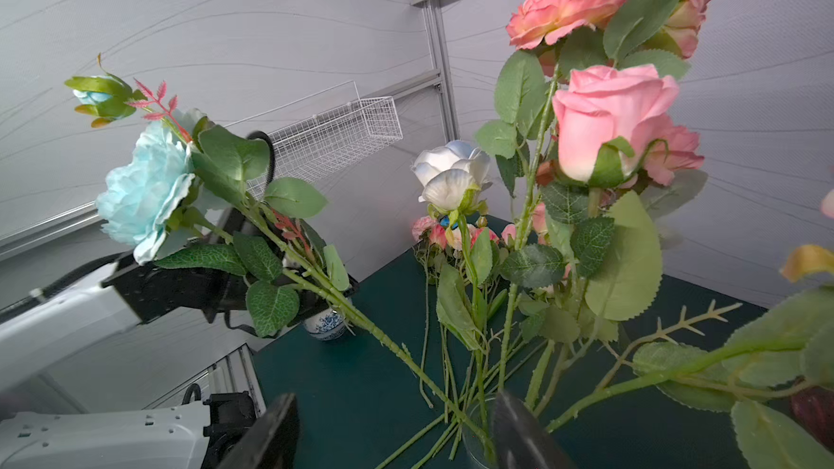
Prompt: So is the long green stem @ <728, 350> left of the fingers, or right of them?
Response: right

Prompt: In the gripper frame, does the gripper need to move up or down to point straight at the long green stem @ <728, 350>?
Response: down

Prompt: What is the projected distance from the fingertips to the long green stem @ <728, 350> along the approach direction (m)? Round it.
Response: 0.04

